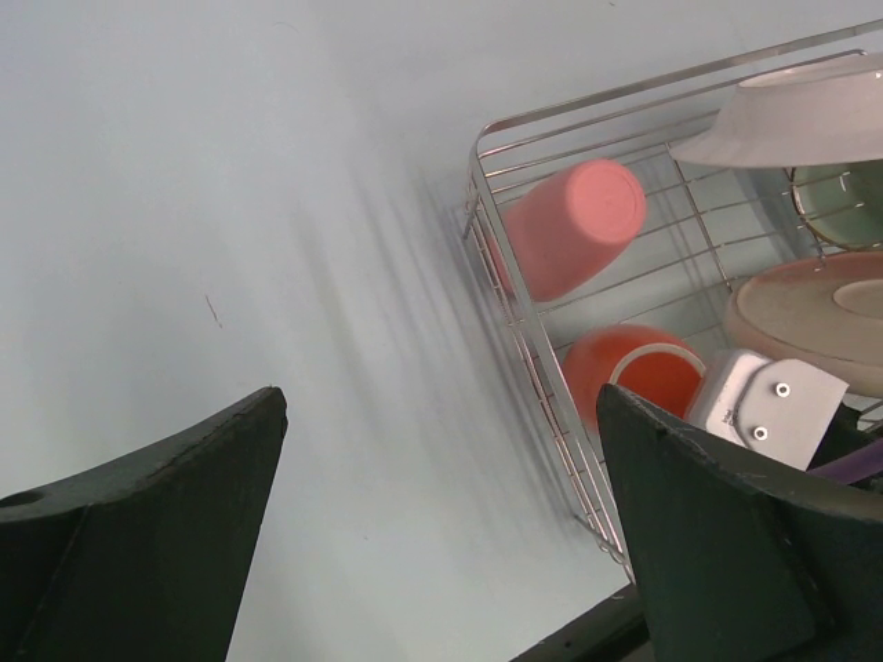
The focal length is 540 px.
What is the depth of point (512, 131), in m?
0.449
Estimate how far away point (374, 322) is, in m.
0.398
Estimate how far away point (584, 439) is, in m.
0.306
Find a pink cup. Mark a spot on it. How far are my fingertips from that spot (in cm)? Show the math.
Where the fingertips would meet: pixel (439, 399), depth ≈ 14.9 cm
Pink cup: pixel (577, 219), depth ≈ 30.3 cm
Forward = object depth - fingertip depth = 30.3 - 14.9 = 15.4 cm
Right of the fingertips ≈ 7.6 cm
Down from the fingertips ≈ -8.3 cm
Total distance = √(forward² + right² + down²) = √(15.4² + 7.6² + (-8.3)²) = 19.1 cm
